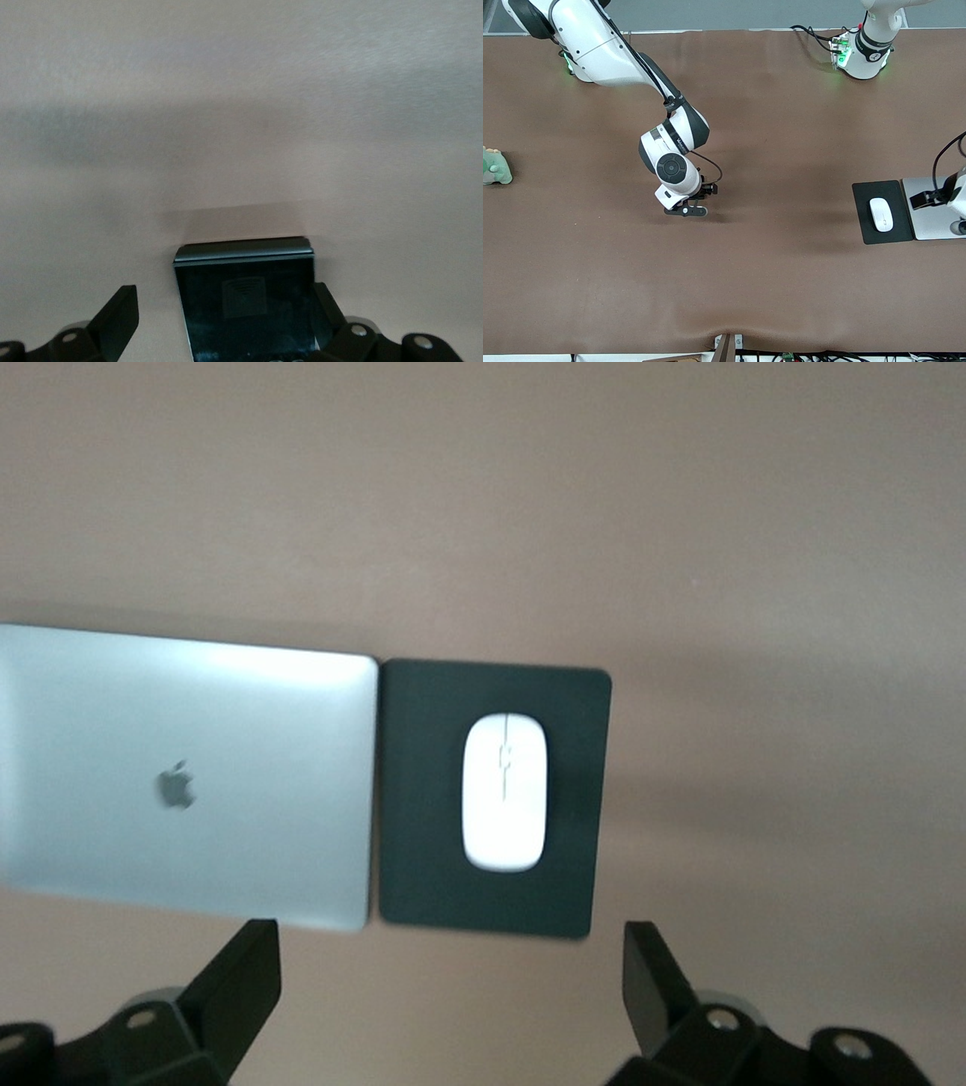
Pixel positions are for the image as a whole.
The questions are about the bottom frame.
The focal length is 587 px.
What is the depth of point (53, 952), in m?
0.480
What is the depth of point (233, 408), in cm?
39.2
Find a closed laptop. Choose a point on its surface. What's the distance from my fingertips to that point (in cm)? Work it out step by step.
Where the fingertips would meet: pixel (450, 951), depth ≈ 16.4 cm
Closed laptop: pixel (182, 785), depth ≈ 43.6 cm
Ahead = object depth - fingertip depth = 43.6 - 16.4 = 27.2 cm
Right of the fingertips ≈ -21.9 cm
Down from the fingertips ≈ -2.1 cm
Total distance = √(ahead² + right² + down²) = √(27.2² + (-21.9)² + (-2.1)²) = 35.0 cm
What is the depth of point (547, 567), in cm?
39.8
